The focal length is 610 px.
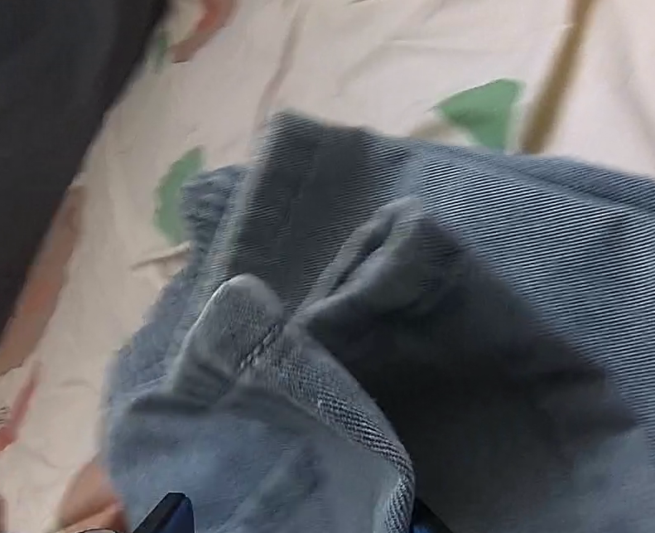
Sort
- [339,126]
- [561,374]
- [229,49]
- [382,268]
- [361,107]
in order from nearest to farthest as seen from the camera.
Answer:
[382,268] < [561,374] < [339,126] < [361,107] < [229,49]

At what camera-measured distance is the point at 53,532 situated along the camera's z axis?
349 mm

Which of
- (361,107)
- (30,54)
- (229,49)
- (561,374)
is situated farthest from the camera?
(30,54)

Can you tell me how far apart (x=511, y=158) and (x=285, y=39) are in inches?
9.16

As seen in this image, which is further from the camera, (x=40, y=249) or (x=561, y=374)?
(x=40, y=249)

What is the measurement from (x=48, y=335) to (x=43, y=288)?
6.2 centimetres

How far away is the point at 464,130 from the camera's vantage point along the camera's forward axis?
0.881 ft

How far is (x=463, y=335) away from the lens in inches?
6.43

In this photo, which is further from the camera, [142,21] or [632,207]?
[142,21]

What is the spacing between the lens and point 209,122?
0.409 m

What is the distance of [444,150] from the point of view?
0.697 ft

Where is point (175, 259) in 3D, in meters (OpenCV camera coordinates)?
(-0.094, -0.005, 0.371)

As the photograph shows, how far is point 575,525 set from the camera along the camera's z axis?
0.502 ft

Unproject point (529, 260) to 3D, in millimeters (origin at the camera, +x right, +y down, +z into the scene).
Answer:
(64, -3, 186)

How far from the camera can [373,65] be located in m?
0.330

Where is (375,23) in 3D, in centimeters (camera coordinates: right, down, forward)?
(2.9, -14.3, 33.8)

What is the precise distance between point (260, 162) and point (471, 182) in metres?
0.074

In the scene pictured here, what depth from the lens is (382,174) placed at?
0.218 meters

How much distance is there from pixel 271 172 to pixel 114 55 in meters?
0.407

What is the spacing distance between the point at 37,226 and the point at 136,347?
1.219 ft

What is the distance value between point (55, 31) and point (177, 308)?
0.390 meters

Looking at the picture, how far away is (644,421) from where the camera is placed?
0.501ft
